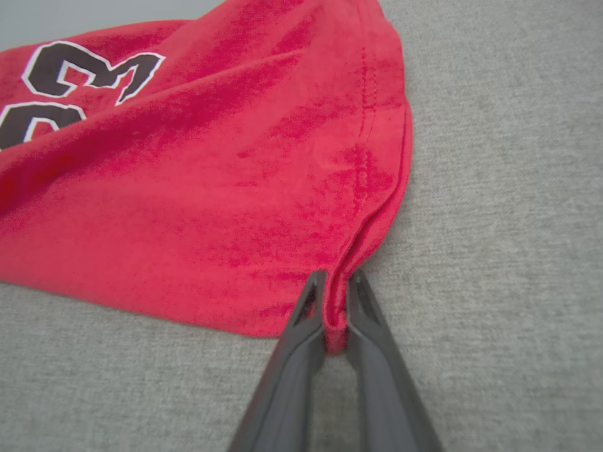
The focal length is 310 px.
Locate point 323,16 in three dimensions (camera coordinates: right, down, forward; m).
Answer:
(0.011, -0.101, 0.147)

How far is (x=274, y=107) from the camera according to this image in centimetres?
13.6

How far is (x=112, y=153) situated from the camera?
0.150 metres

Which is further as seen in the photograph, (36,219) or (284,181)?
(36,219)

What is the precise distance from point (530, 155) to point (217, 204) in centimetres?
10.8

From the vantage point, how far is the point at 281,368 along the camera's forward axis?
64mm

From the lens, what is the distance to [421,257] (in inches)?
3.40

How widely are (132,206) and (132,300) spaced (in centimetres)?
4.0

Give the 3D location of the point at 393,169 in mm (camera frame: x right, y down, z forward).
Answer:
(31, -19, 101)

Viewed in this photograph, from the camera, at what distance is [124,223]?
12.9 cm

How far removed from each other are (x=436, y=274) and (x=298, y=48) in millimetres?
130

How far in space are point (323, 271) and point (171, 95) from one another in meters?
0.113

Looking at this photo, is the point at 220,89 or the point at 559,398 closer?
the point at 559,398

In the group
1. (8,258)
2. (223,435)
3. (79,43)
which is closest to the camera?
(223,435)

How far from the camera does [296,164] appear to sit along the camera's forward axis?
0.119 metres

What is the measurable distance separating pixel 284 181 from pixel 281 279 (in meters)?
0.038

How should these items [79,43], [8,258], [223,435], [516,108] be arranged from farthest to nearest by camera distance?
[79,43] → [8,258] → [516,108] → [223,435]

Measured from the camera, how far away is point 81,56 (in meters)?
0.189

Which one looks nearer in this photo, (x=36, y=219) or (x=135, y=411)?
(x=135, y=411)

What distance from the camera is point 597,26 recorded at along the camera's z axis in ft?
0.394

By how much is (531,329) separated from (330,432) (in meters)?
0.055

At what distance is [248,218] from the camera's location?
11.1 cm

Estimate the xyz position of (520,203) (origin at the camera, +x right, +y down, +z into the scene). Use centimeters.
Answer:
(6.4, -0.6, 8.4)
